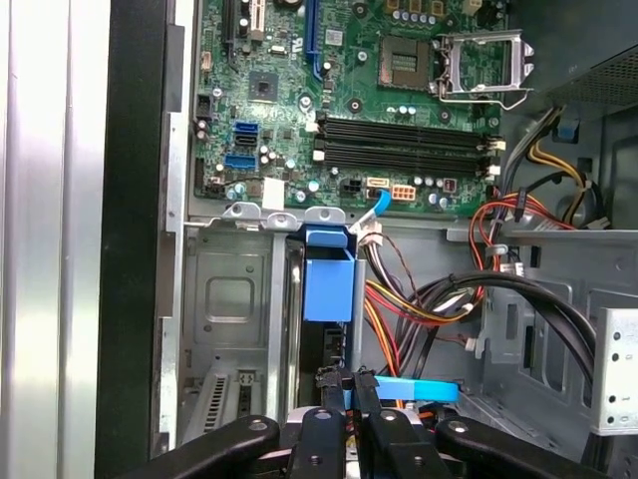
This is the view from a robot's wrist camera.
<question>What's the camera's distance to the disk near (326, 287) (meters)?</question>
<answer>0.167 meters.</answer>
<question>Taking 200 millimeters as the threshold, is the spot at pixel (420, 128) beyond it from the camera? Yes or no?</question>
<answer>Yes.</answer>
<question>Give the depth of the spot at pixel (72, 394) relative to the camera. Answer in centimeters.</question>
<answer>29.7 centimeters.</answer>
